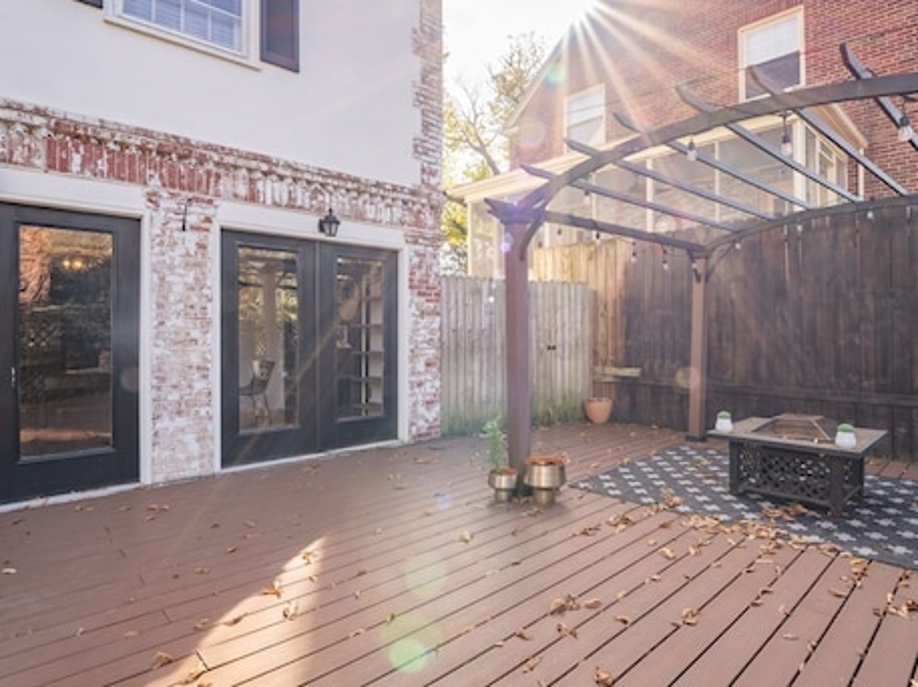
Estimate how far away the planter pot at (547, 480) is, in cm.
438.3
